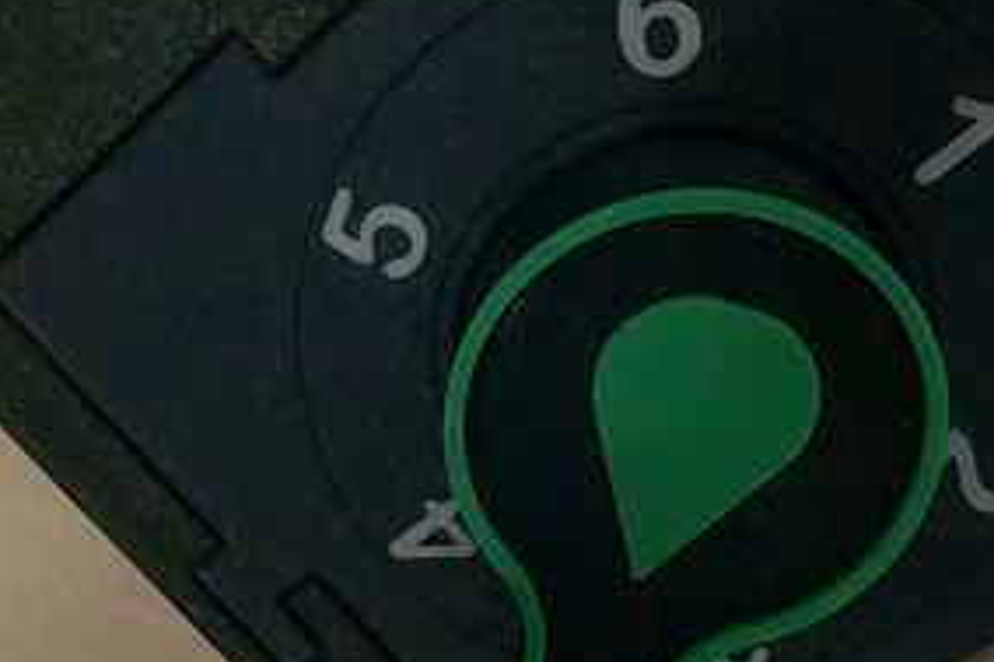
**Question:** What gripper opening do I need for the knob at (698, 425)?
**Answer:** Approximately 4.1 cm.

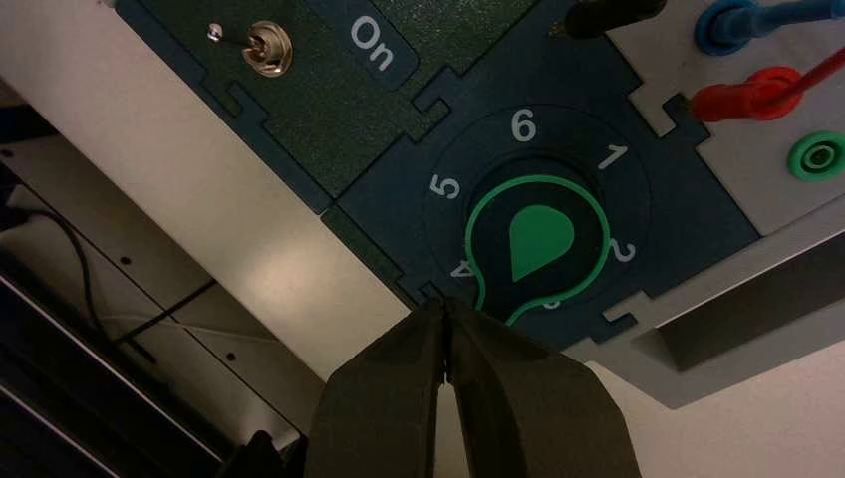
**Question:** What gripper opening do I need for the green teardrop knob at (539, 243)?
**Answer:** Approximately 4.1 cm.

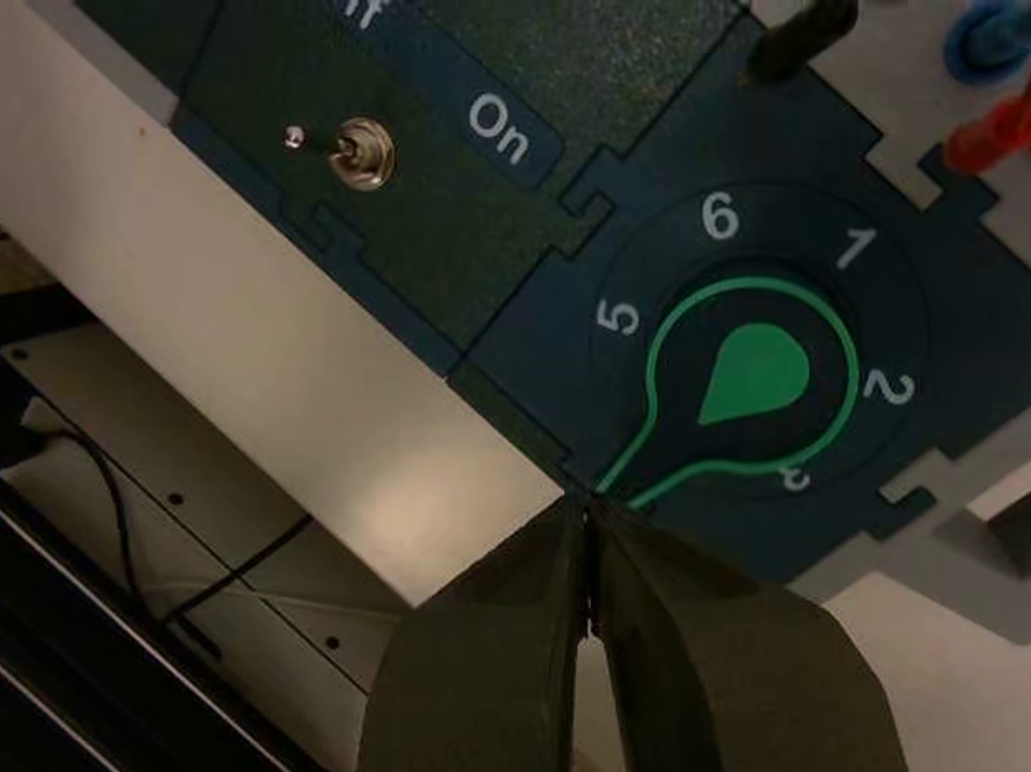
**Question:** What gripper opening do I need for the green teardrop-shaped pointer knob at (745, 386)?
**Answer:** Approximately 1.9 cm.

